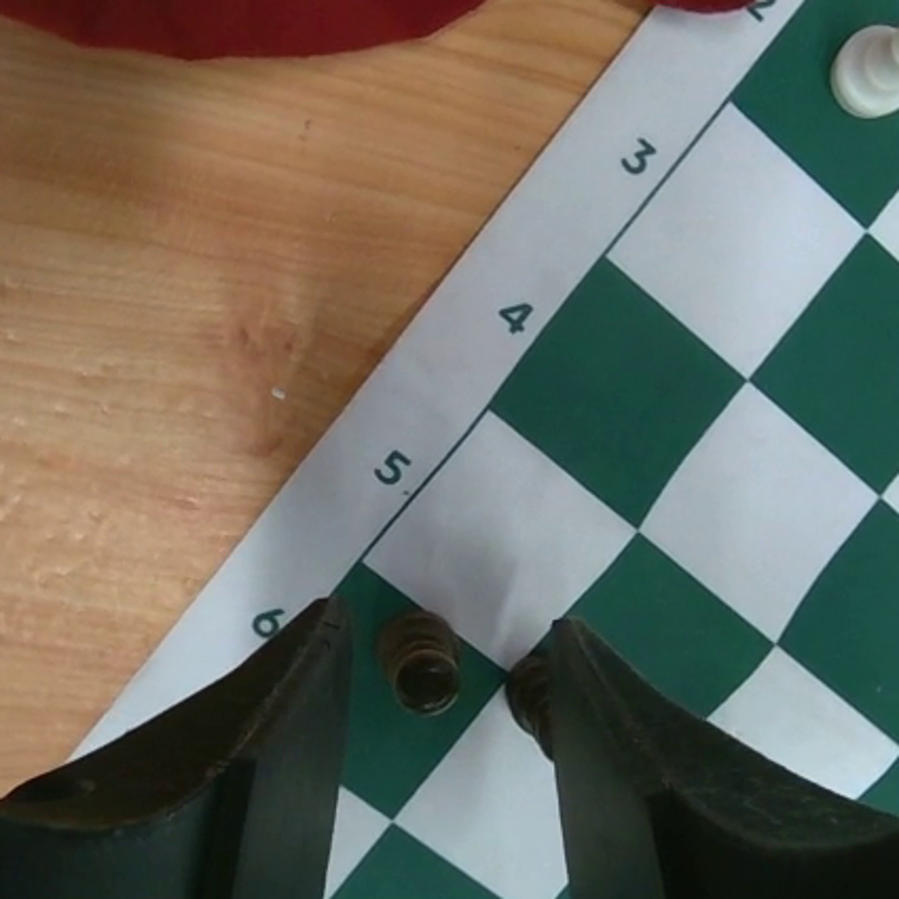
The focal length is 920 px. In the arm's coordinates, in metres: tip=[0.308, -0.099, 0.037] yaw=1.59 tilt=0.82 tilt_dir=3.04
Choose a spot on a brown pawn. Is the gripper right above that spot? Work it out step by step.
Brown pawn: pixel (417, 644)
Spot straight below the gripper: (431, 607)
Gap right in the image ≈ -0.004 m
Gap up in the image ≈ -0.006 m
Image right, in the arm's axes = (cos(yaw), sin(yaw)) = (cos(1.59), sin(1.59)) = (-0.019, 1.000)
Image up, in the arm's axes = (-sin(yaw), cos(yaw)) = (-1.000, -0.019)
Move = gap right × image right + gap up × image up = -0.004 × (-0.019, 1.000) + (-0.006) × (-1.000, -0.019) = (0.006, -0.004) m
New position = tip + move = (0.308, -0.099) + (0.006, -0.004) = (0.314, -0.103) m
Distance to move = √(0.006² + (-0.004)²) = 0.007 m
Lined up (within 0.02 m)? 0.007 < 0.02, so yes
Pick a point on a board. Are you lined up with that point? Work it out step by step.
Board: pixel (735, 428)
Spot straight below the gripper: (431, 607)
Gap right in the image ≈ 0.058 m
Gap up in the image ≈ 0.034 m
Image right, in the arm's axes = (cos(yaw), sin(yaw)) = (cos(1.59), sin(1.59)) = (-0.019, 1.000)
Image up, in the arm's axes = (-sin(yaw), cos(yaw)) = (-1.000, -0.019)
Move = gap right × image right + gap up × image up = 0.058 × (-0.019, 1.000) + 0.034 × (-1.000, -0.019) = (-0.035, 0.057) m
New position = tip + move = (0.308, -0.099) + (-0.035, 0.057) = (0.273, -0.042) m
Distance to move = √((-0.035)² + 0.057²) = 0.067 m
Lined up (within 0.02 m)? 0.067 ≥ 0.02, so no
